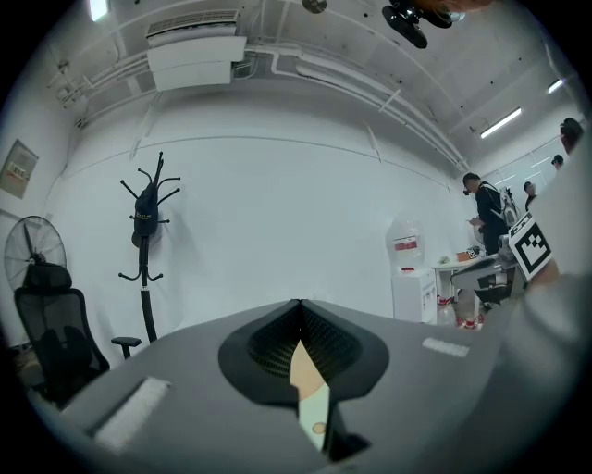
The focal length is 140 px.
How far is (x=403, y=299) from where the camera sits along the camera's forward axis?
0.924m

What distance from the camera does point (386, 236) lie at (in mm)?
1157

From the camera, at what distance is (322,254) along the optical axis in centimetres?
94.4

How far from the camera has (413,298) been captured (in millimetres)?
835

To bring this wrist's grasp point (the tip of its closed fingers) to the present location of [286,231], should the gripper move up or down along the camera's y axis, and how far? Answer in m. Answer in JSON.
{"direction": "up", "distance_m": 0.067}

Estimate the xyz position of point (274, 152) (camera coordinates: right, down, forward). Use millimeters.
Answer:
(-197, -660, 1025)

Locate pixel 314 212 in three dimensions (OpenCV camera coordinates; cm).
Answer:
(11.1, -15.6, 99.7)

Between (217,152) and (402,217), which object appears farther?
(402,217)

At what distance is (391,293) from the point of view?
1.046 m

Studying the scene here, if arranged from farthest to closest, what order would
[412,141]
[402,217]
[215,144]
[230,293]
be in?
[412,141] → [402,217] → [215,144] → [230,293]

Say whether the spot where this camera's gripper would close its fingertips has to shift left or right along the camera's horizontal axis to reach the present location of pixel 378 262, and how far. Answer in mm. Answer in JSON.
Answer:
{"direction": "right", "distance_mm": 667}

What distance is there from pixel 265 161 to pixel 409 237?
1288 millimetres

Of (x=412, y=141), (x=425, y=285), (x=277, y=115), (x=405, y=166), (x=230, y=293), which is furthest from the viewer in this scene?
(x=412, y=141)

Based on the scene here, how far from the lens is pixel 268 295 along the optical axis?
0.790 metres

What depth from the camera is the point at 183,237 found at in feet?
2.364

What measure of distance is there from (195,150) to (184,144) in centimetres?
14.2

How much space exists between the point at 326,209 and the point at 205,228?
2.745 ft

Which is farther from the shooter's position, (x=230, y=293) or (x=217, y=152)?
(x=217, y=152)

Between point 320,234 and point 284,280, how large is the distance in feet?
1.295

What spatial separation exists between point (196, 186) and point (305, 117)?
50.75 inches

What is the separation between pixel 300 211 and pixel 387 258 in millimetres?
872

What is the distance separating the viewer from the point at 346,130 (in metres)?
1.365

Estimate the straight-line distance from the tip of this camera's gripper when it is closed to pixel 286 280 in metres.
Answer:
0.771

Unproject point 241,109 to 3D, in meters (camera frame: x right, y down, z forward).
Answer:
(-0.562, -1.233, 1.053)

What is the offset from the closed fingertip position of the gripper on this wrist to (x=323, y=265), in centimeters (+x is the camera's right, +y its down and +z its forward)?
(16.0, 16.0, 81.8)

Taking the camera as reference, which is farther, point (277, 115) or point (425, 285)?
point (277, 115)

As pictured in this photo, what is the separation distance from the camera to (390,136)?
5.530ft
